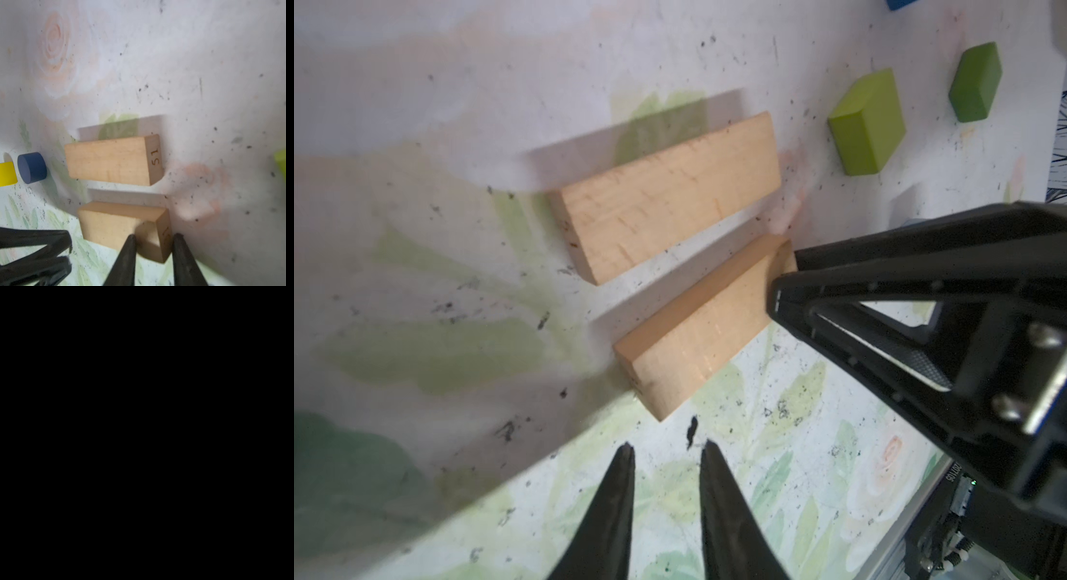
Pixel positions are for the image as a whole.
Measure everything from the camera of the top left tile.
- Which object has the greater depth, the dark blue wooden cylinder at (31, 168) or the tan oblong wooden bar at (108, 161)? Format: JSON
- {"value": "dark blue wooden cylinder"}
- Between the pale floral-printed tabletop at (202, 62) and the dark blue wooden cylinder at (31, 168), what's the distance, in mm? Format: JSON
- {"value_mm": 178}
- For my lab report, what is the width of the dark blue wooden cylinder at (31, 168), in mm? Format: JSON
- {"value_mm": 28}
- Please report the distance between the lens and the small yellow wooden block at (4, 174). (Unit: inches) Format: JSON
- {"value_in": 8.6}
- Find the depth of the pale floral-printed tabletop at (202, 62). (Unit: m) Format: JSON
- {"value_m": 0.073}
